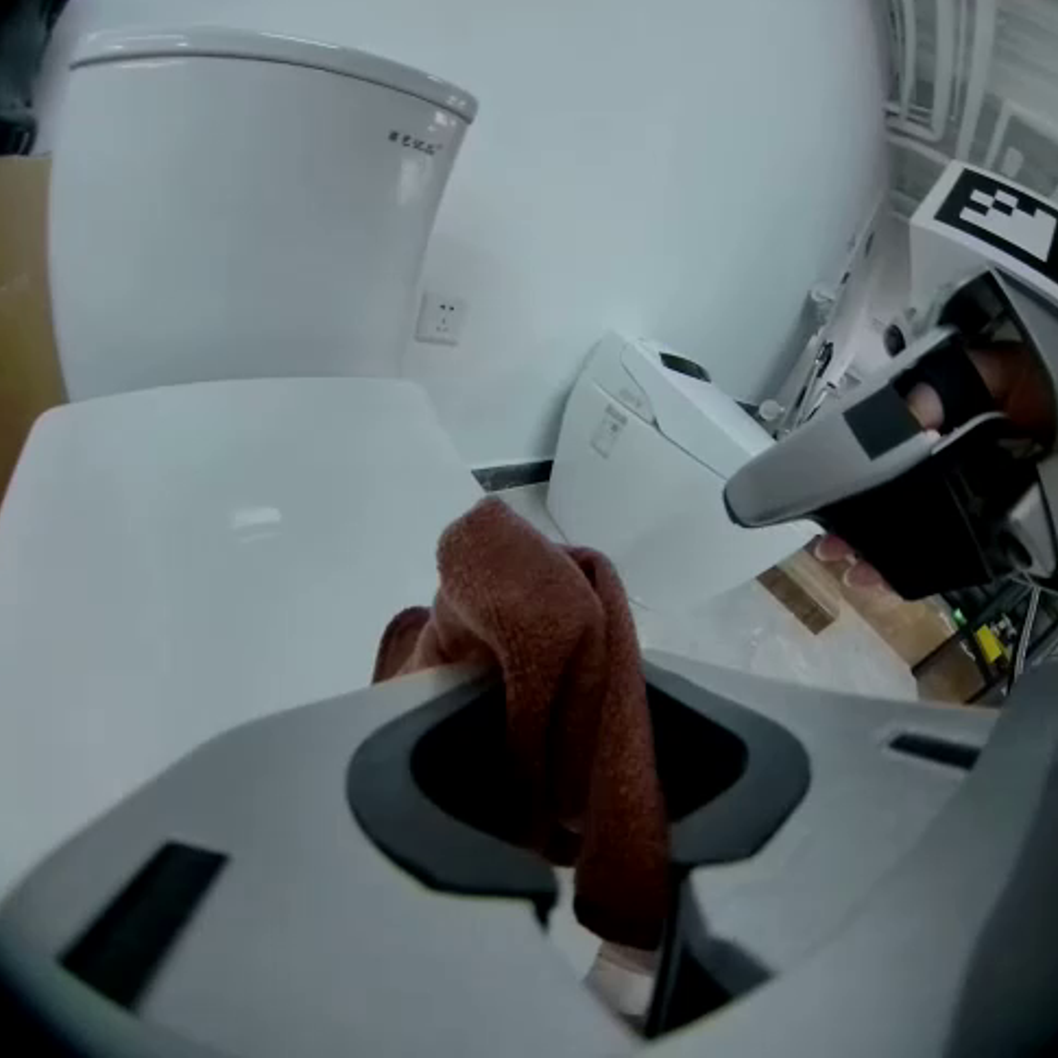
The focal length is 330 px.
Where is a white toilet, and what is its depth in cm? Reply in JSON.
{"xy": [651, 443], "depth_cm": 63.2}
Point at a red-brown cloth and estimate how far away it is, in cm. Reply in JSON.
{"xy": [535, 605], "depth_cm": 7.9}
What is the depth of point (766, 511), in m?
0.117
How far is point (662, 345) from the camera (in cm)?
75.3
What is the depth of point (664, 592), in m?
0.751
